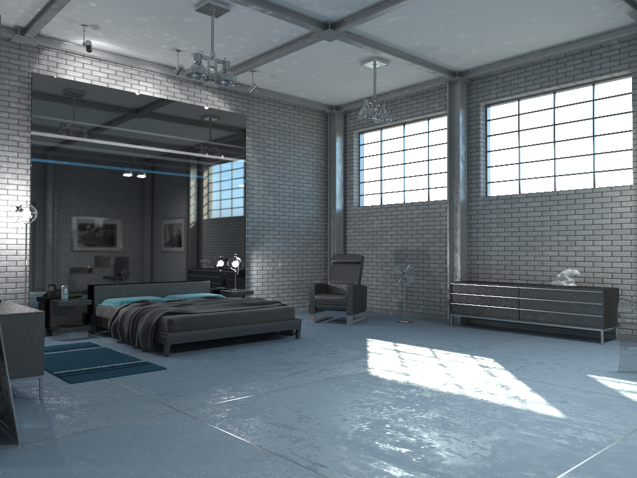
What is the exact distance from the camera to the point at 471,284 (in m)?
8.77

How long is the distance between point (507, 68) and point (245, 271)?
17.3 feet

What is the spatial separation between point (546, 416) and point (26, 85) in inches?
287

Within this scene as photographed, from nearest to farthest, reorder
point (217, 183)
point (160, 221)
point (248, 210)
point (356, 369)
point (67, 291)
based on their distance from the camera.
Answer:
point (356, 369) → point (67, 291) → point (160, 221) → point (217, 183) → point (248, 210)

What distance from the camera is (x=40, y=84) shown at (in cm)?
734

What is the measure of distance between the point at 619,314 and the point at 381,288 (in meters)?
5.21

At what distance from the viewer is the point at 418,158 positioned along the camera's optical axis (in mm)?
9882

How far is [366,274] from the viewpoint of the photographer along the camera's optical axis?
34.5 feet

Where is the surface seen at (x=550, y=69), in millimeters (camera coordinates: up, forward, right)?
(2433, 7918, 3335)

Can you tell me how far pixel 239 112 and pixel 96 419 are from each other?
6.80m

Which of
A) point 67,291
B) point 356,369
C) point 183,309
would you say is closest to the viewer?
point 356,369

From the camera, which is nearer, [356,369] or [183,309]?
[356,369]

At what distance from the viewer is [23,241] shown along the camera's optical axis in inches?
288

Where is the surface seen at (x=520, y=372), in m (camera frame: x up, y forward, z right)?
(-1.27, 5.26, 1.93)

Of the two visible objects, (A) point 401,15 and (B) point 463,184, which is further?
(B) point 463,184

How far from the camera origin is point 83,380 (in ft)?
15.9

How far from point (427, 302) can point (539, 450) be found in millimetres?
6266

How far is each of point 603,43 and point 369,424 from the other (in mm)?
6372

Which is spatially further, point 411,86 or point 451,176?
point 411,86

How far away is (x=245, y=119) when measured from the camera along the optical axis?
9.53 metres

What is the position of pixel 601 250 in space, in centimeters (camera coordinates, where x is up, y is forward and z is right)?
(-15, 736, 378)

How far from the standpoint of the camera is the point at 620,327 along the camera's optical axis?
17.5 ft

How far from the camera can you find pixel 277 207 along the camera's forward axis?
33.4 feet
